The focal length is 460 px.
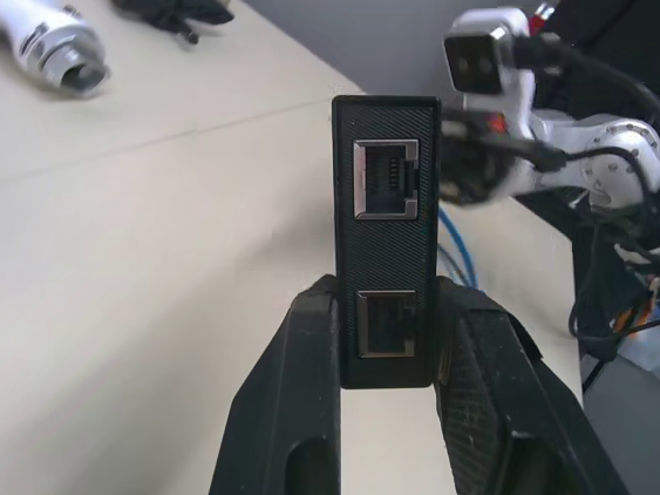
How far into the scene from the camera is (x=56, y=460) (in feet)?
0.552

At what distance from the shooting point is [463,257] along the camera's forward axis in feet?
1.456

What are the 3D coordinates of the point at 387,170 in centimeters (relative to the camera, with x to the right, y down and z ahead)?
(1.1, -1.5, 8.8)

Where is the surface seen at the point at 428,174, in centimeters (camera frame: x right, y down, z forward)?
(1.9, -1.4, 8.9)

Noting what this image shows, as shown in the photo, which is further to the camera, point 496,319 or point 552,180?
point 552,180

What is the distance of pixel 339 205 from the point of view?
0.291 ft

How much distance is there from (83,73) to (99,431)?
26.7 cm

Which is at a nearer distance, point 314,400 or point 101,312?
point 314,400

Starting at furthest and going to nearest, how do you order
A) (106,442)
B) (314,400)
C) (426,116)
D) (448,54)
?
1. (448,54)
2. (106,442)
3. (426,116)
4. (314,400)

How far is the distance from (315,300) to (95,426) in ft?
0.478

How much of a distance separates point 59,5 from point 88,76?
0.050 meters

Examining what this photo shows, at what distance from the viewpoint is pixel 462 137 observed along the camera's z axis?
0.957ft

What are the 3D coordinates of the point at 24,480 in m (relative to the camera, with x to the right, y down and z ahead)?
(-0.105, 0.080, 0.160)

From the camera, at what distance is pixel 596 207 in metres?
0.356

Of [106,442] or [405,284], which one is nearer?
[405,284]

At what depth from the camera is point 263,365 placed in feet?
0.228

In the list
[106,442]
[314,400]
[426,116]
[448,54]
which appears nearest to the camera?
[314,400]

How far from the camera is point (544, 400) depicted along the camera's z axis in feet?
0.198

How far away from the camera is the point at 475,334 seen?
0.070 meters

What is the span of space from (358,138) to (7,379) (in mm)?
175

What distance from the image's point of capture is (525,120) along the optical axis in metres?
0.303

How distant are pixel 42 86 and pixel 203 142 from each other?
11.3 centimetres

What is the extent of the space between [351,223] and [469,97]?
253 mm
